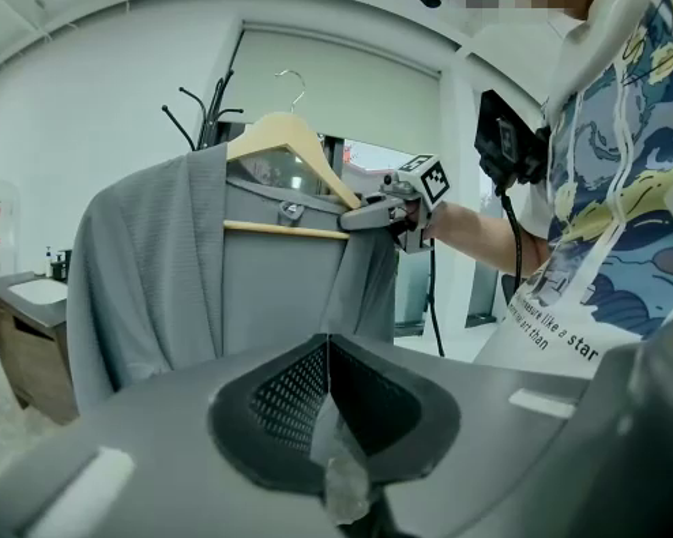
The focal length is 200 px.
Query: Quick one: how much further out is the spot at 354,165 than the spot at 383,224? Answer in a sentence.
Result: Measured from the camera, the spot at 354,165 sits behind the spot at 383,224 by 35.6 inches.
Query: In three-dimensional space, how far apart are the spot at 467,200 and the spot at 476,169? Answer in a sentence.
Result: The actual distance between the spot at 467,200 and the spot at 476,169 is close to 9.4 inches.
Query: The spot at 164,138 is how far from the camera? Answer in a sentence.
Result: Measured from the camera, the spot at 164,138 is 28.0 inches away.
